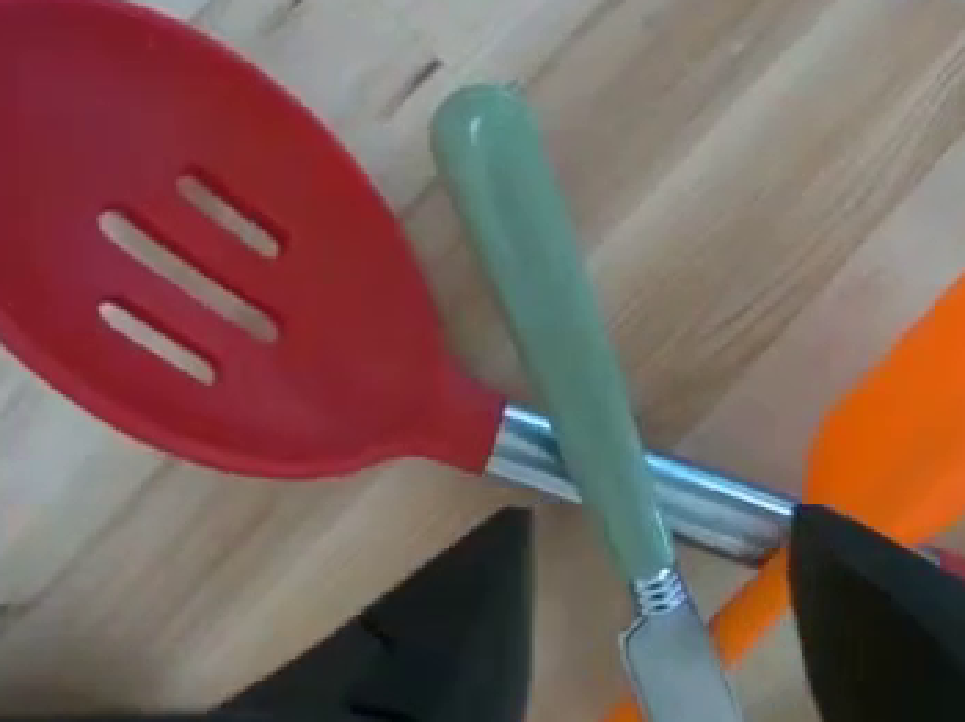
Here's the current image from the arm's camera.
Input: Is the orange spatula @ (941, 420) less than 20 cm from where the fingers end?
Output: yep
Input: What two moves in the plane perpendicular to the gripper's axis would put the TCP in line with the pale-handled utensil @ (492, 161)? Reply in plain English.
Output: Aligning the claw with the pale-handled utensil @ (492, 161) in the end effector's frame takes 0.028 m to the left and 0.040 m up.
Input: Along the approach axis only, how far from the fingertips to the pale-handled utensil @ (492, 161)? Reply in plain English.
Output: Along the gripper's pointing direction, the pale-handled utensil @ (492, 161) lies ahead of the fingertips by 0.070 m.
